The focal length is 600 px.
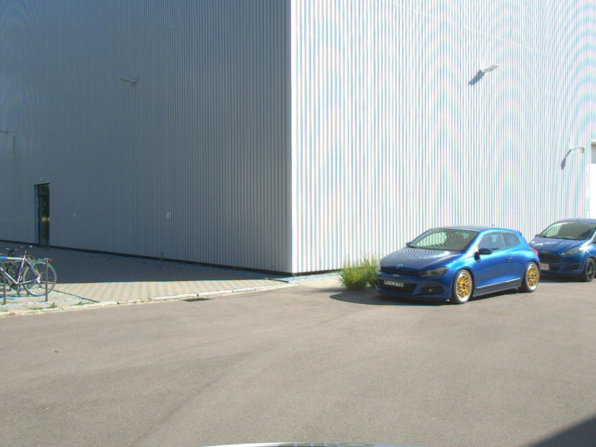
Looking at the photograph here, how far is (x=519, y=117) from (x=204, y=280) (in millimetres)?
13169

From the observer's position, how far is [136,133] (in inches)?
836

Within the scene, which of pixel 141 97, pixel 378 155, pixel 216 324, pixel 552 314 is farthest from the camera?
pixel 141 97

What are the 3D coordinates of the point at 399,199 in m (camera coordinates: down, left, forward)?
(-0.67, -2.90, 17.31)

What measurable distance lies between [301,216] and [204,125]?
4804 mm

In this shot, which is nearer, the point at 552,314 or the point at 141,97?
the point at 552,314

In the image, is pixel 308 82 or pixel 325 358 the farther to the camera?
pixel 308 82

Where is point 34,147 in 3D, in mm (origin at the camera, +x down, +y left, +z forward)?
(-3630, 13216, 30081)

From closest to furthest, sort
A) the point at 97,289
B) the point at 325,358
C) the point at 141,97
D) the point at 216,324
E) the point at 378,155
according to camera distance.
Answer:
the point at 325,358, the point at 216,324, the point at 97,289, the point at 378,155, the point at 141,97

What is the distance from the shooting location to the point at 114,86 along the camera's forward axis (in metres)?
22.5

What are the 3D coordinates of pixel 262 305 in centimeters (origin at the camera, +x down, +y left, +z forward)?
(143, 66, 1103)

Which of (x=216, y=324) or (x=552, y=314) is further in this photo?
(x=552, y=314)

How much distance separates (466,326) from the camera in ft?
29.3

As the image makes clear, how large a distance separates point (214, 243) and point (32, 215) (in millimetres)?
17064

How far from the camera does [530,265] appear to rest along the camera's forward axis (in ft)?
41.9

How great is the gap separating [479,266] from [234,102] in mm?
8251

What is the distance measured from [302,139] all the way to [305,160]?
51cm

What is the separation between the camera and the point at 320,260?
15.4 metres

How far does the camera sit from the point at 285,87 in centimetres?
1492

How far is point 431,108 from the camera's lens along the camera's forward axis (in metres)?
18.3

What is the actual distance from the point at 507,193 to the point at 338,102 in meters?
8.48

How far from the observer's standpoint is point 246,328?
8455 mm

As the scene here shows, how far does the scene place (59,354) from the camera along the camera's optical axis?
22.4 feet
